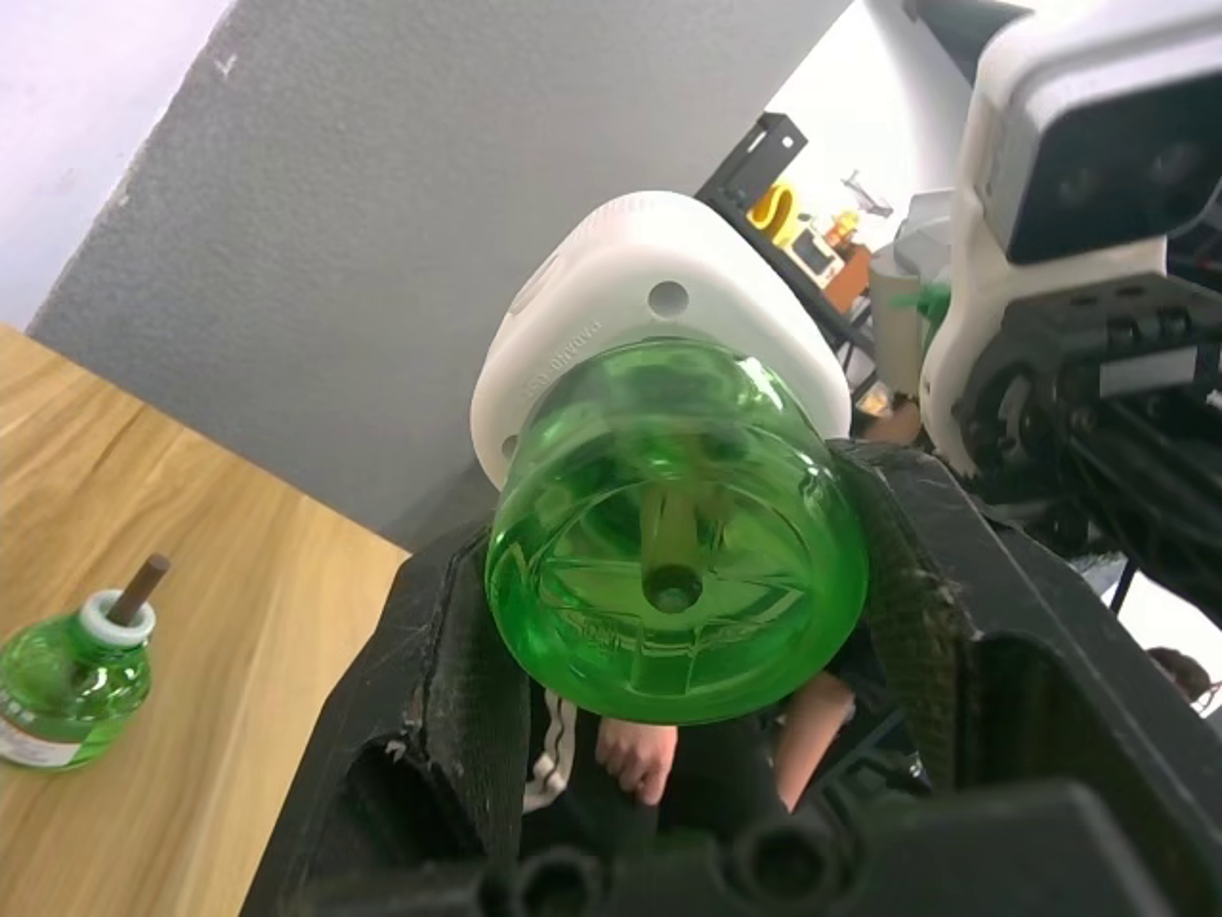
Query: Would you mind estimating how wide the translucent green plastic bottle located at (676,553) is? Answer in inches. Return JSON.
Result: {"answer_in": 1.6}
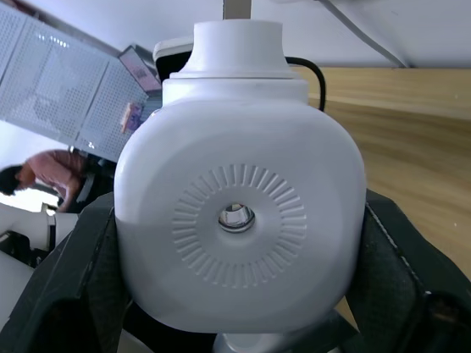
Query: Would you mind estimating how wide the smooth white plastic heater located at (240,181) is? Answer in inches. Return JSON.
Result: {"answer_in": 2.2}
